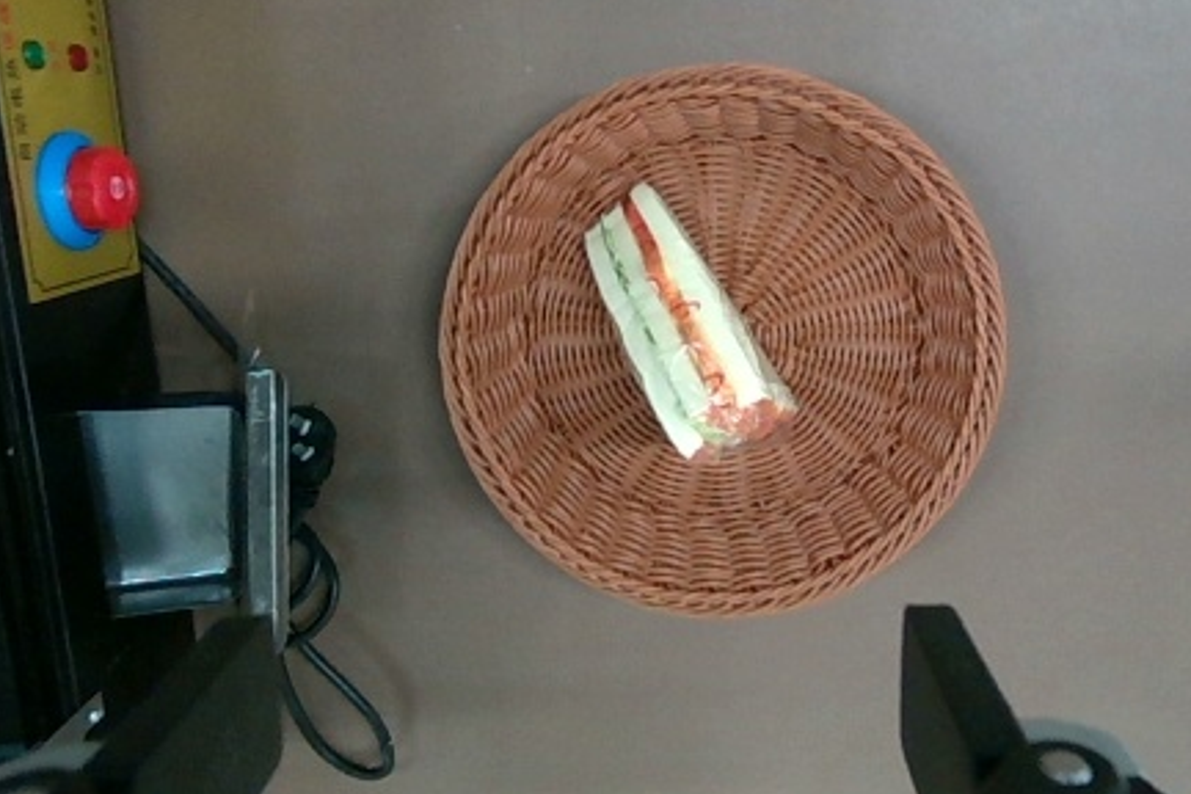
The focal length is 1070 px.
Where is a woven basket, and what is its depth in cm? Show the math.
Position in the image: (828, 219)
Edge pixels: (439, 340), (1004, 340)
Span in the image = 1004 − 439 = 565 px
Physical span ≈ 29.2 cm
Depth = focal length × physical span ÷ span in the image = 1070 × 29.2 ÷ 565 = 55.3 cm
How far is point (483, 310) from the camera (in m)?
0.561
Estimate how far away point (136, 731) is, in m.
0.111
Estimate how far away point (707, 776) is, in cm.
64.7
